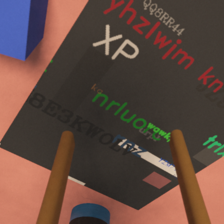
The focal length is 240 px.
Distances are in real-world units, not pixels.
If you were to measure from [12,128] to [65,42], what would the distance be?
0.08 metres

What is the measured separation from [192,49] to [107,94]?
58mm

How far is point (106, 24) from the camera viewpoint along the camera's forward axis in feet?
0.42

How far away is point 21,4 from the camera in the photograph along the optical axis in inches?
4.06

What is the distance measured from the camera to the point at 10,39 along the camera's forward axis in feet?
0.37

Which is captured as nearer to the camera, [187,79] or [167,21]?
[167,21]

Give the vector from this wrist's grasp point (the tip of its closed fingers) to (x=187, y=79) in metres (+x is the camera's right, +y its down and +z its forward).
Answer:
(0.041, -0.034, 0.019)

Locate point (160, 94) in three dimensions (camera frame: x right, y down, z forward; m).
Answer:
(0.031, -0.011, 0.153)

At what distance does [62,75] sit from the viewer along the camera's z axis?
0.15 metres

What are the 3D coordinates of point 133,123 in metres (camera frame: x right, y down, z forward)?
(0.015, 0.008, 0.169)

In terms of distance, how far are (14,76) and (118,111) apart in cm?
7.5

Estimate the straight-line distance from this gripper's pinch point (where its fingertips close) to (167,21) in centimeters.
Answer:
6.6

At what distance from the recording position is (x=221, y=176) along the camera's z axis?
0.22 m

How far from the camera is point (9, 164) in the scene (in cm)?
22.2

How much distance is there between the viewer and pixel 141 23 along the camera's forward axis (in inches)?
4.97

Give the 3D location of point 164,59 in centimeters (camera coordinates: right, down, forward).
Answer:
(3.1, -3.1, 13.8)

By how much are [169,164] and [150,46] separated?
4.09 inches

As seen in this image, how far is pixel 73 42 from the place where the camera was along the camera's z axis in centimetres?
13.5

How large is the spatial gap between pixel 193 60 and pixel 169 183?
118 mm

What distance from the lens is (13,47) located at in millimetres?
116

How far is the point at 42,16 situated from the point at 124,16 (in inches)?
1.75
